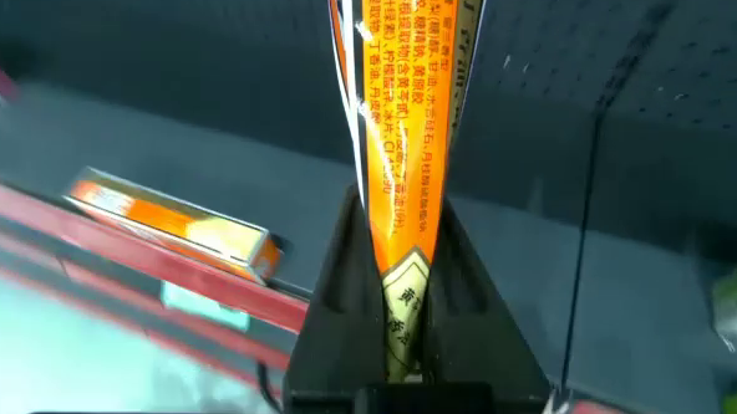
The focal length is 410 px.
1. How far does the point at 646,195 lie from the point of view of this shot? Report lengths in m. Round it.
around 0.39 m
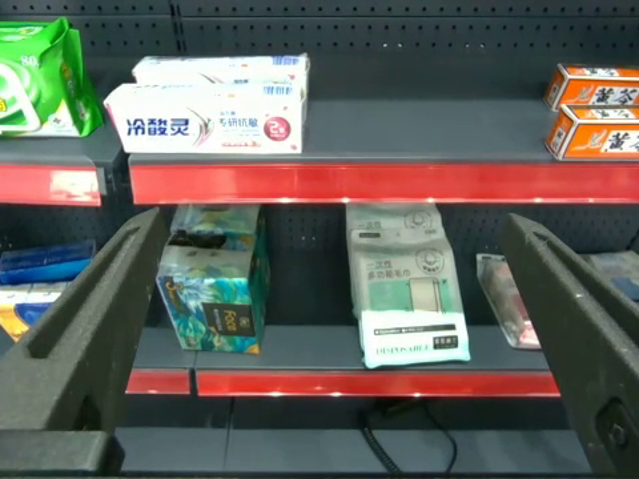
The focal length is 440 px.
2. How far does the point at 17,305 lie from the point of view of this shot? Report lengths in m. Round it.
around 0.63 m
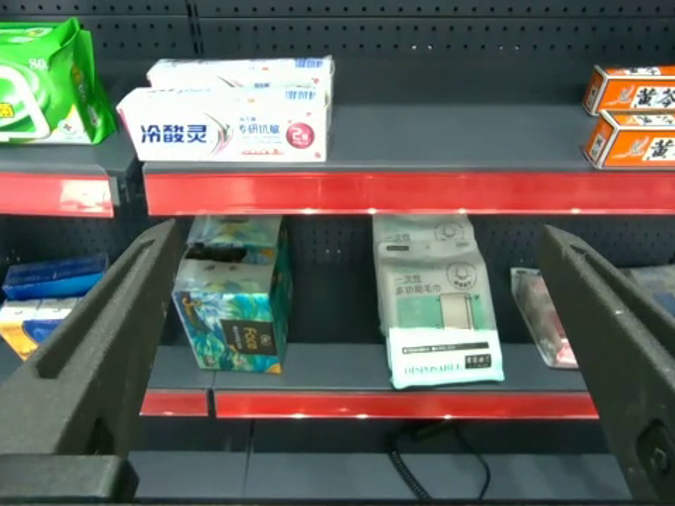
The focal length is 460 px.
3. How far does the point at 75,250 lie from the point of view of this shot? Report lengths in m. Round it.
around 0.83 m
